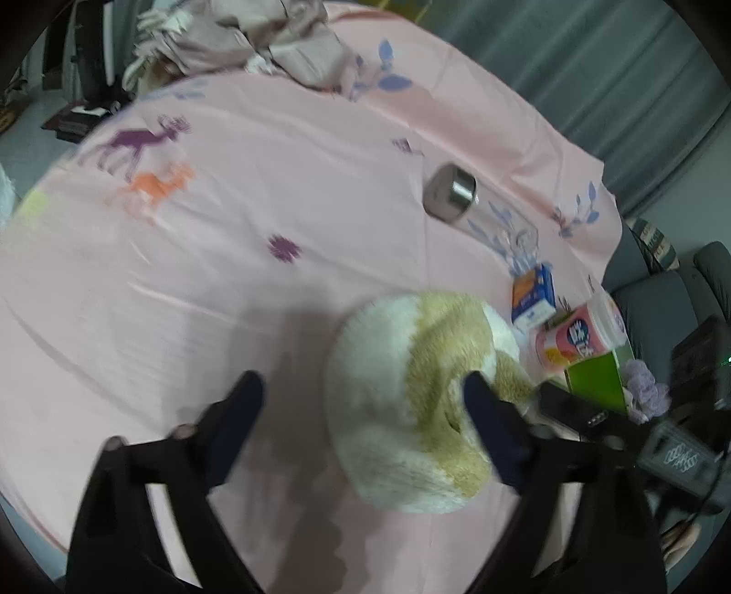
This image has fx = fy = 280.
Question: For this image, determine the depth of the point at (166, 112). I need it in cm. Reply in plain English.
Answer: Seen from the camera, the point at (166, 112) lies at a depth of 19.7cm.

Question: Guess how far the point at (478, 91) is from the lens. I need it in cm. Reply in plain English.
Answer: Relative to the camera, the point at (478, 91) sits at a depth of 41.3cm.

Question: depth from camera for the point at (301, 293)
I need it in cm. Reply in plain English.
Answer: Relative to the camera, the point at (301, 293) sits at a depth of 18.4cm.

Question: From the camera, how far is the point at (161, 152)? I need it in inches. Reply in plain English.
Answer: In camera coordinates, the point at (161, 152) has a depth of 6.9in.

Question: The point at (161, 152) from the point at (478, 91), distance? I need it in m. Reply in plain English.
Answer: Going straight from the point at (161, 152) to the point at (478, 91) covers 0.552m.

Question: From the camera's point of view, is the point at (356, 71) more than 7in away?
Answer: yes

